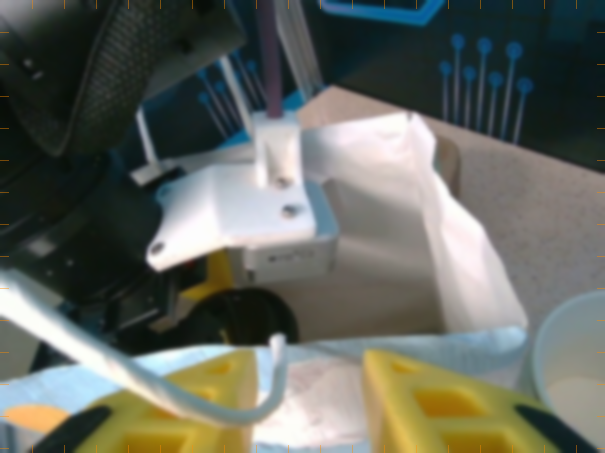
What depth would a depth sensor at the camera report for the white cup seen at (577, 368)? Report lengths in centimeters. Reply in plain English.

The depth of the white cup seen at (577, 368) is 22.1 cm.

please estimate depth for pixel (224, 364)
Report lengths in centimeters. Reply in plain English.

The camera depth at pixel (224, 364) is 8.1 cm.

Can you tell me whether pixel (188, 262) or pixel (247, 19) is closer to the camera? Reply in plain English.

In the depth comparison of pixel (188, 262) and pixel (247, 19), the closer one is pixel (188, 262).

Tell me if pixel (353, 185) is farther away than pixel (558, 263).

nope

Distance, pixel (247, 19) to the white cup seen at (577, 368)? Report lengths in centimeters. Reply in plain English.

The distance separating pixel (247, 19) and the white cup seen at (577, 368) is roughly 67.5 cm.

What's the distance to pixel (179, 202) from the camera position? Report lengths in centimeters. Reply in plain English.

As far as I can tell, pixel (179, 202) is 16.5 cm from the camera.

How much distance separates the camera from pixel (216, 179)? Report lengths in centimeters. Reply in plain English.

The distance from the camera to pixel (216, 179) is 16.7 cm.

